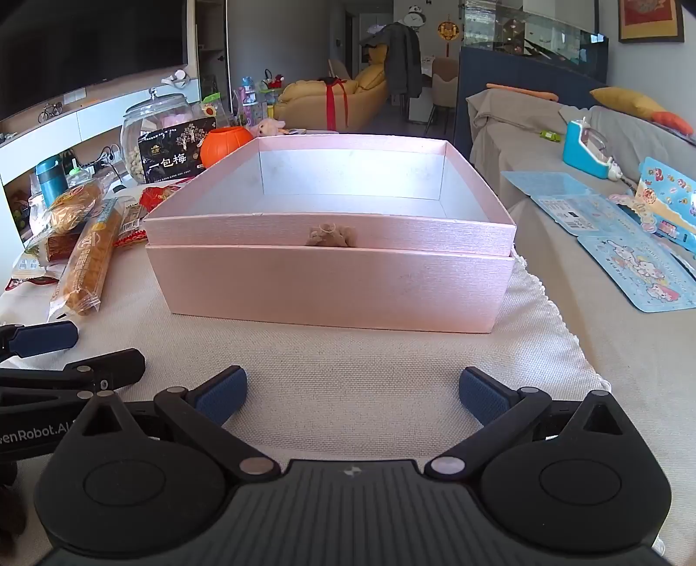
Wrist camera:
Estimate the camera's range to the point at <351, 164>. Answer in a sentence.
The z-distance from the camera to the point at <351, 164> is 309 mm.

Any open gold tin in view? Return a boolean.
False

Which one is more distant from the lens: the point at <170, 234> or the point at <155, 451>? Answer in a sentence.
As for the point at <170, 234> and the point at <155, 451>, the farther away is the point at <170, 234>.

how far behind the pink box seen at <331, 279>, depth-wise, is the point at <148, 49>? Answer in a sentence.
The point at <148, 49> is more remote from the camera than the pink box seen at <331, 279> by 1291 mm.

